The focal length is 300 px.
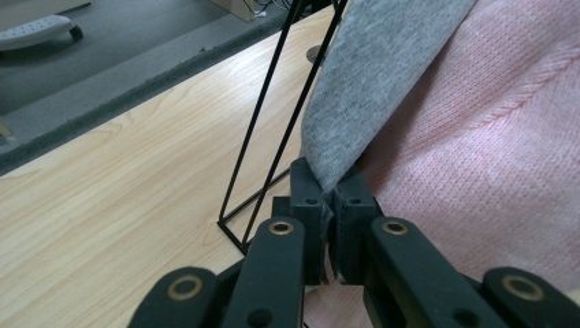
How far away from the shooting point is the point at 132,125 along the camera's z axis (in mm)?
315

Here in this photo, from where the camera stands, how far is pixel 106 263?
229 mm

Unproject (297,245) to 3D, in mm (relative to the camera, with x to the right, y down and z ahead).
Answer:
(2, 18, 65)

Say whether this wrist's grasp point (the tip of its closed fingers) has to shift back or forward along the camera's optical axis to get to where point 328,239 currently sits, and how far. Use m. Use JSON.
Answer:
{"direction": "back", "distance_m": 0.022}

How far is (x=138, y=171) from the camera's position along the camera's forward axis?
0.279 meters

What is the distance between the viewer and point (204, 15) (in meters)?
1.559

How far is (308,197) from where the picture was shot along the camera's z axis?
0.087 m

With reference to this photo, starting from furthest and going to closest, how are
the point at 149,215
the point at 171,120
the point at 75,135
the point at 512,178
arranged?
the point at 75,135 > the point at 171,120 > the point at 149,215 > the point at 512,178

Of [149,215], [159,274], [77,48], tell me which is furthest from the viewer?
[77,48]

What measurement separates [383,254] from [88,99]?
4.656ft

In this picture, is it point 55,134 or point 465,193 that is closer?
point 465,193

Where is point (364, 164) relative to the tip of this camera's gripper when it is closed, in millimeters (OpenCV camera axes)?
(19, -7, 0)

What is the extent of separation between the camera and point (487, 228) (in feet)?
0.285

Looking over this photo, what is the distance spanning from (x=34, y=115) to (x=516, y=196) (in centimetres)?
148.6

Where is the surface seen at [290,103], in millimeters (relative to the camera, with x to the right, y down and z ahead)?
(0, -69, 336)

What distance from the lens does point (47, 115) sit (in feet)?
3.694

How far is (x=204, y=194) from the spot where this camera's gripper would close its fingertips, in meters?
0.176

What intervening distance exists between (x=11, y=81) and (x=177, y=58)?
2.210ft

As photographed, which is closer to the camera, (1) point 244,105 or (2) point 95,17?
(1) point 244,105

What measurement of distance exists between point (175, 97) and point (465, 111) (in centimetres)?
31.4

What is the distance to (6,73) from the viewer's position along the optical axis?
1262 millimetres

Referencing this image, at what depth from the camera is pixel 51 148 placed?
3.399ft

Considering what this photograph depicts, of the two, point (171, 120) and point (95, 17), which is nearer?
point (171, 120)

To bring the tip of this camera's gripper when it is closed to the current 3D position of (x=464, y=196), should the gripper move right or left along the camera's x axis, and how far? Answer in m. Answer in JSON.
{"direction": "right", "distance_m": 0.042}

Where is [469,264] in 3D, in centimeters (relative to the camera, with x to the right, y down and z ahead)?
(5.0, 2.8, 8.2)

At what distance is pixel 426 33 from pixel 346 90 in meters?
0.027
